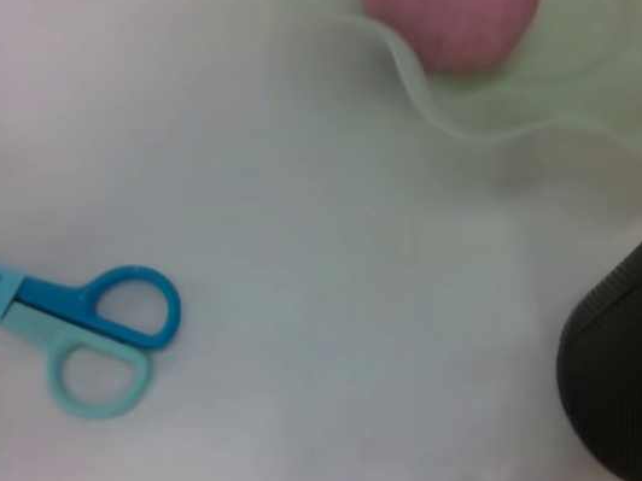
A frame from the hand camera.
The camera sees the scissors at (85, 330) at a depth of 246 millimetres.
In camera coordinates, the point at (143, 323) has a depth of 253 millimetres.
The camera sees the point at (184, 63) at a depth of 299 millimetres.
